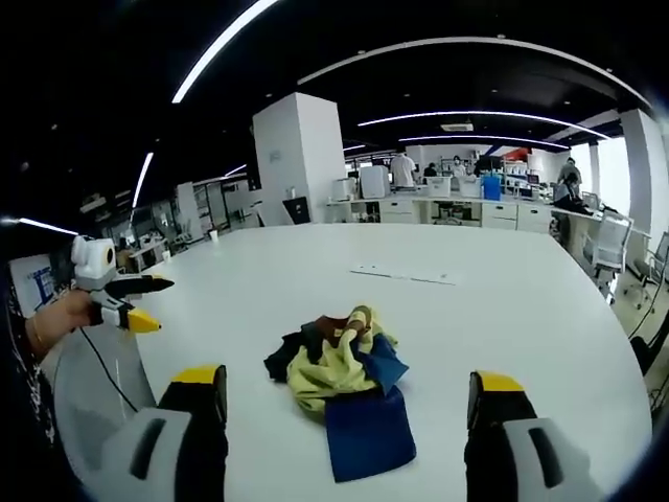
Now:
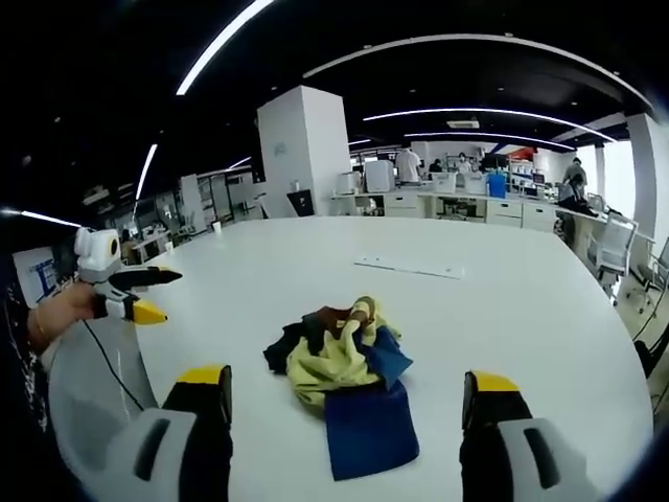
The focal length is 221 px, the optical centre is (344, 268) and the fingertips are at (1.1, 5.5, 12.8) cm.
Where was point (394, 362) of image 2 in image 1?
[391, 368]
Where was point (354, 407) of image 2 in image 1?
[353, 413]
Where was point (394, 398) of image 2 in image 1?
[391, 403]
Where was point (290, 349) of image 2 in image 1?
[290, 358]
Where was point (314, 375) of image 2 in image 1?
[313, 383]
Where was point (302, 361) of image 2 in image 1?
[302, 369]
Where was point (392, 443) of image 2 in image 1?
[389, 446]
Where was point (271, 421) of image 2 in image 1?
[272, 428]
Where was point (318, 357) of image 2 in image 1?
[317, 365]
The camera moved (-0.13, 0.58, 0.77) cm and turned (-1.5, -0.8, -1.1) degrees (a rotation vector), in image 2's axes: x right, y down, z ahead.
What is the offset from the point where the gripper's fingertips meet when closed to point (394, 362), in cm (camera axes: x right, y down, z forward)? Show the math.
In image 1: (391, 368)
Lens distortion: small
Corrected for the turn = (391, 368) rotated by (1.5, 0.8, 1.1) degrees = (392, 362)
Disparity in x = 392 − 394 = -2 px, too small to triangulate
Depth ≈ 22.7 cm
Right of the camera ≈ 5.7 cm
Down from the camera ≈ 10.5 cm
From the fingertips = (right, down, depth) − fingertips = (5.7, 10.5, 22.7) − (1.1, 5.5, 12.8) = (4.6, 5.0, 9.9) cm
Between the fingers? no
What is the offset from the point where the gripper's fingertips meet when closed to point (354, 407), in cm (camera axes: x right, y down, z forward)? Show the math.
In image 1: (353, 413)
Lens distortion: too large to triangulate
Depth ≈ 20.3 cm
Right of the camera ≈ 1.2 cm
Down from the camera ≈ 14.8 cm
From the fingertips = (right, down, depth) − fingertips = (1.2, 14.8, 20.3) − (1.1, 5.5, 12.8) = (0.1, 9.3, 7.5) cm
Between the fingers? no
